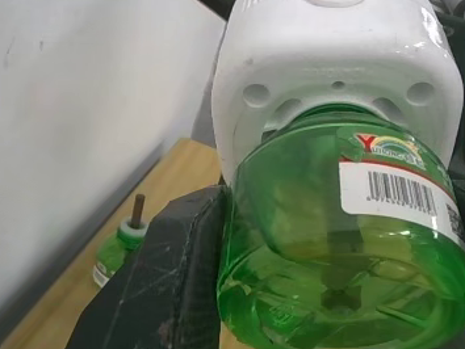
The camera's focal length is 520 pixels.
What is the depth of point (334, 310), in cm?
7.9
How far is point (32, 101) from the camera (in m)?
0.28
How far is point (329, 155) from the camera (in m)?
0.08
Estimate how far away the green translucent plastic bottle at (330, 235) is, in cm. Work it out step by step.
Physical size: about 3.6 cm
Edges: (225, 235), (463, 235)
Size in pixels = 463 - 225 = 238 px
Distance = focal length * physical size / size in pixels = 520 * 3.6 / 238 = 7.9 cm
